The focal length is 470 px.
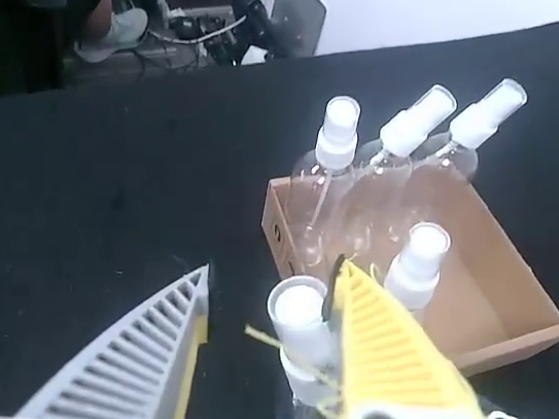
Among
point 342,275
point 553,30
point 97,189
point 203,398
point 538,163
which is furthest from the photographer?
point 553,30

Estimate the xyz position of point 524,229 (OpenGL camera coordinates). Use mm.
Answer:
(207, -16, -407)

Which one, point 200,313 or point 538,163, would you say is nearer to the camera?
point 200,313

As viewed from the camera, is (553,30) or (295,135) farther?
(553,30)

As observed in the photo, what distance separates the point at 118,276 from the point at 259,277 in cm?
10.3

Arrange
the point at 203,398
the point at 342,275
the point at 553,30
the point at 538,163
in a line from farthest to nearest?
the point at 553,30 → the point at 538,163 → the point at 203,398 → the point at 342,275

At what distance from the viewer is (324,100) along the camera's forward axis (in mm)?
462

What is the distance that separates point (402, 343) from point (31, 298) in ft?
0.991

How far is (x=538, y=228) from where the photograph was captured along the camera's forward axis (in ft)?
1.343

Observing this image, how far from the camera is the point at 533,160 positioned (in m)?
0.451

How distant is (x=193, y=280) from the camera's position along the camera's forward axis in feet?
0.389

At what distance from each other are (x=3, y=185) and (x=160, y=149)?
12.6cm

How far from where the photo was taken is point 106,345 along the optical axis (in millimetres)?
92

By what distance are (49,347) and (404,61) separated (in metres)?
0.430

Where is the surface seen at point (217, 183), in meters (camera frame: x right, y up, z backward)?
(-0.052, 0.022, -0.393)

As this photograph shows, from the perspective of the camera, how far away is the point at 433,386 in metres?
0.085

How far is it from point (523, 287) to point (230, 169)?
24.1 centimetres

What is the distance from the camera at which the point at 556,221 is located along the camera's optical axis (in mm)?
415

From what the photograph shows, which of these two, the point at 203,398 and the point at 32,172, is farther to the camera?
the point at 32,172

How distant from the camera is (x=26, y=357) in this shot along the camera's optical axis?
11.88 inches

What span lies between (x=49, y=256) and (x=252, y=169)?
174 mm

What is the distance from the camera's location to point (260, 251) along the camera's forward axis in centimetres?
36.4

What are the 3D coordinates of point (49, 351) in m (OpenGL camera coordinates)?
(-0.151, -0.094, -0.306)
